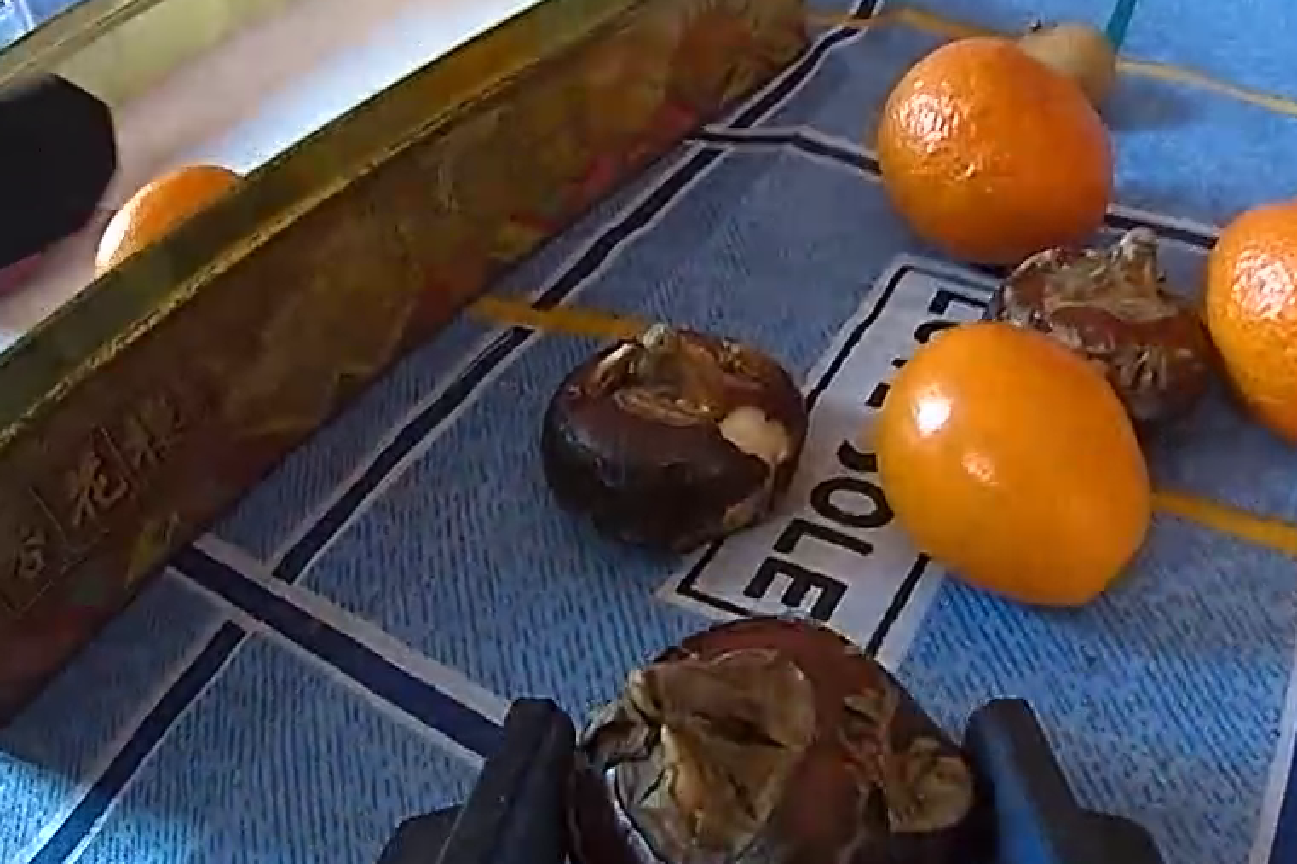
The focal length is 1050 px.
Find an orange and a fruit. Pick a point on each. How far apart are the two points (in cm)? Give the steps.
Orange: pixel (1009, 455), depth ≈ 13.3 cm
Fruit: pixel (991, 147), depth ≈ 18.3 cm
Difference across the image ≈ 5.7 cm
Depth difference = 18.3 - 13.3 = 5.0 cm
Total distance = √(difference across the image² + depth difference²) = √(5.7² + 5.0²) = 7.6 cm
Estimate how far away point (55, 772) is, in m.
0.135
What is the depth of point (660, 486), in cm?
15.0
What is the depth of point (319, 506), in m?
0.171
